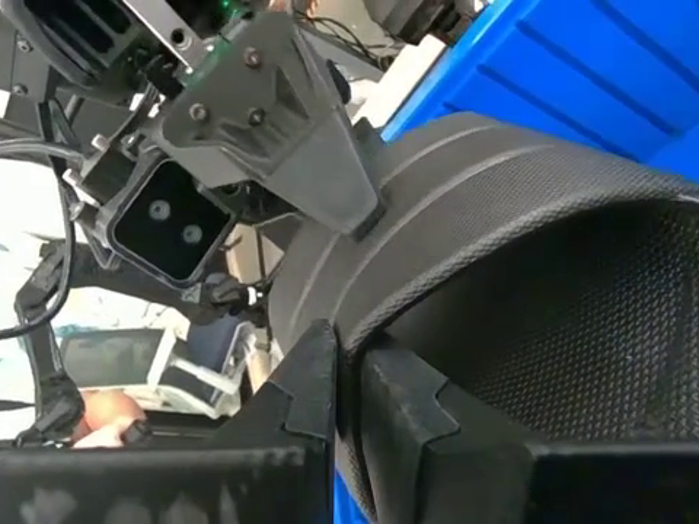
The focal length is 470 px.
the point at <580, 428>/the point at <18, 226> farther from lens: The point at <18, 226>
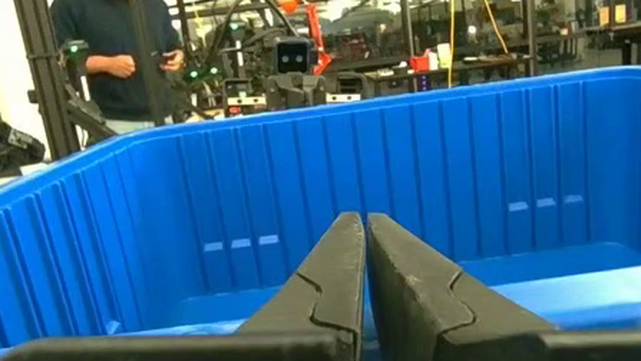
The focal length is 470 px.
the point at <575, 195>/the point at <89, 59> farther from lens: The point at <89, 59>
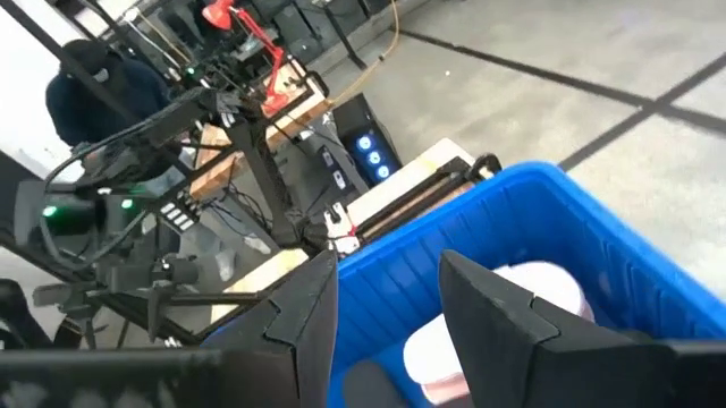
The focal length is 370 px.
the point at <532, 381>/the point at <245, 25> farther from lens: The point at <245, 25>
